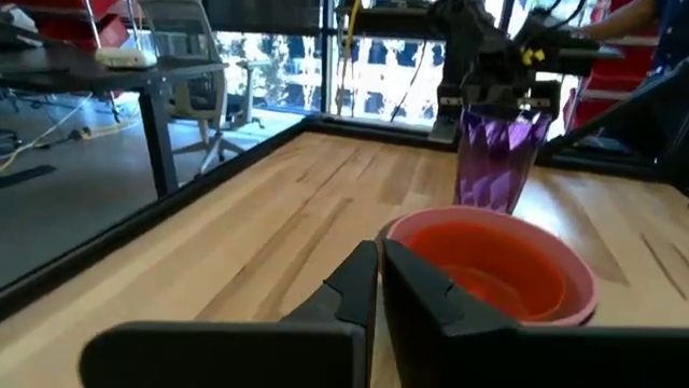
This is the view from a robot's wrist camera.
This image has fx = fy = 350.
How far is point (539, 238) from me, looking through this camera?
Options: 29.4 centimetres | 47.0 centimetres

29.4 centimetres

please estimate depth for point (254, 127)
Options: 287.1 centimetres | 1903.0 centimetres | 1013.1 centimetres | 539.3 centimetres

287.1 centimetres

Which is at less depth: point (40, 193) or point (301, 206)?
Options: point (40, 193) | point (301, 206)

point (301, 206)

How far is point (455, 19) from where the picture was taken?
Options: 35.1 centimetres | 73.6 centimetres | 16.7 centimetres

73.6 centimetres

